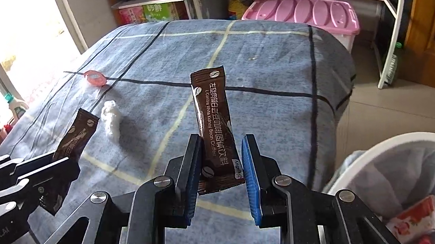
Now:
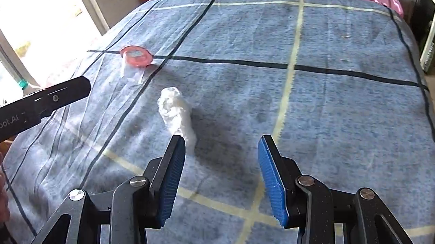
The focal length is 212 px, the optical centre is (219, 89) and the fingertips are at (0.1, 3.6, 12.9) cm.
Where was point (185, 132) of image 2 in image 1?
[112, 130]
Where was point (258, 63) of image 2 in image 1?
[174, 84]
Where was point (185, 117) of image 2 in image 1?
[114, 120]
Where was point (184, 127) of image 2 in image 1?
[113, 127]
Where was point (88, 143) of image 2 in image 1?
[58, 140]
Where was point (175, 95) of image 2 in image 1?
[112, 105]
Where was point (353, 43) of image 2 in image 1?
[256, 64]
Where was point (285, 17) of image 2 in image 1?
[210, 45]
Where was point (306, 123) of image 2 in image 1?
[192, 126]
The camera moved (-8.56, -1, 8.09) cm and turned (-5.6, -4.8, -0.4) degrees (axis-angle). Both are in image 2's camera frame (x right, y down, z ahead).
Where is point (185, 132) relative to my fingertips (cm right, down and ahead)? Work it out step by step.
Same point in image 1: (112, 130)
Lens distortion: too large to triangulate
Estimated depth ≈ 16.7 cm
Right of the camera ≈ -2.8 cm
Down from the camera ≈ 3.5 cm
From the fingertips = (right, down, depth) - fingertips = (-2.8, 3.5, 16.7) - (0.1, 3.6, 12.9) = (-2.9, -0.1, 3.8) cm
Between the fingers? no
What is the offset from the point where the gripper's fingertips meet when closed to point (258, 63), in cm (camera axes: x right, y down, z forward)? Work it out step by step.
Same point in image 1: (174, 84)
Lens distortion: small
Without the rotation = (174, 84) rotated by (5.6, 4.8, 0.4) degrees = (192, 63)
Disparity in x = 192 - 258 = -66 px
Pixels from centre = 192 - 219 = -27 px
Depth = (focal length × move right - pixels from centre × move ahead) / disparity = (212 × (-8.56) - (-27) × 8.09) / (-66) = (-1814.72 - (-218.43)) / (-66) = -1596.29 / (-66) = 24.2 cm
Right of the camera = (x - centre x) × depth / focal length = (258 - 219) × 24.2 / 212 = 4.5 cm
Down from the camera = (y - centre y) × depth / focal length = (63 - 89) × 24.2 / 212 = -3.0 cm
From the fingertips = (right, down, depth) - fingertips = (4.5, -3.0, 24.2) - (0.1, 3.6, 12.9) = (4.4, -6.6, 11.3) cm
Between the fingers? no
